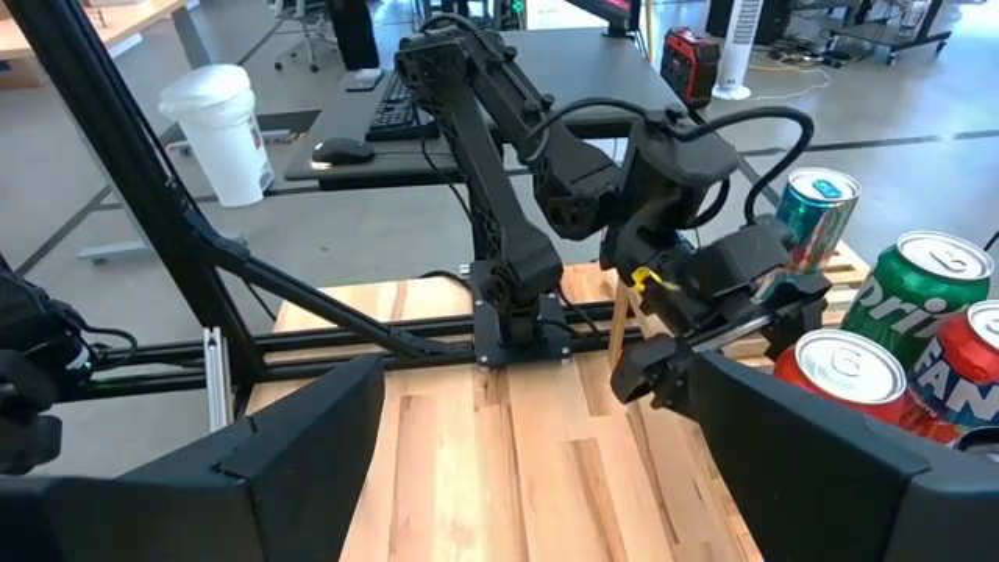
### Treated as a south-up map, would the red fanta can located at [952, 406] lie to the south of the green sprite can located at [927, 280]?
No

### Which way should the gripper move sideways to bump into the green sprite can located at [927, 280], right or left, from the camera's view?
Right

